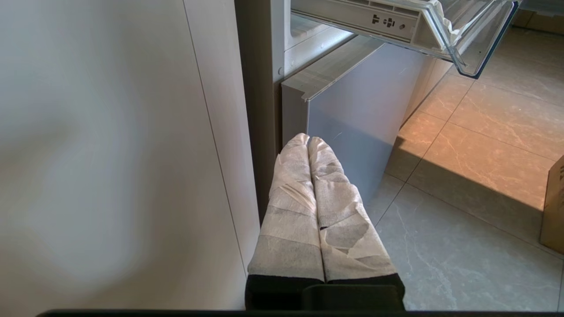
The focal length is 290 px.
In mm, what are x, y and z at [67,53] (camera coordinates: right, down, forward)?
(-153, -77, 202)

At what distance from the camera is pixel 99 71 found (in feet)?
0.738

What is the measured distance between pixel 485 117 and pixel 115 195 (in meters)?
1.883

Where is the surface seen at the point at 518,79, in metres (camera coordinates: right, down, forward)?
(1.561, -0.549, 1.871)

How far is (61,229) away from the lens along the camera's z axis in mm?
255

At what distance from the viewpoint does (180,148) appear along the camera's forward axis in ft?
1.093

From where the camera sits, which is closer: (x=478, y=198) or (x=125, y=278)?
(x=125, y=278)

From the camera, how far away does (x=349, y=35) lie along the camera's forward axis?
1.691ft

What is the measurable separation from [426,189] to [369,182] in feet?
1.464

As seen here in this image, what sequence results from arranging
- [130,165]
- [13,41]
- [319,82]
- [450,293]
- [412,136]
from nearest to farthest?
[13,41] < [130,165] < [319,82] < [450,293] < [412,136]

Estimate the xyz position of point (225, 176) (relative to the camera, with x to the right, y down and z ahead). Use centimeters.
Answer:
(-8.6, 2.2, 43.7)

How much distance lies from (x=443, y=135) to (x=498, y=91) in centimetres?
65.0

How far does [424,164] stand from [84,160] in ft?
4.595

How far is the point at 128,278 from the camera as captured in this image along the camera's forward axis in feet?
1.153

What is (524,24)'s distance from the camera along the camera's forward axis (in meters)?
2.421

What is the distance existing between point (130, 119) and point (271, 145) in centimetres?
24.8

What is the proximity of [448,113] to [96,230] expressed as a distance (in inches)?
70.71

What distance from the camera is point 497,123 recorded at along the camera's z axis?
1.571 meters

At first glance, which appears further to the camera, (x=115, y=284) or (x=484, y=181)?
(x=484, y=181)

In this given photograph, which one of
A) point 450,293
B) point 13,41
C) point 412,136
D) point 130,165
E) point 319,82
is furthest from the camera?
point 412,136

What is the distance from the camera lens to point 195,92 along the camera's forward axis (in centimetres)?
31.6

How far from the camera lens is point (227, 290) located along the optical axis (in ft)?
2.044

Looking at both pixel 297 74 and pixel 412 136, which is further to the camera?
pixel 412 136
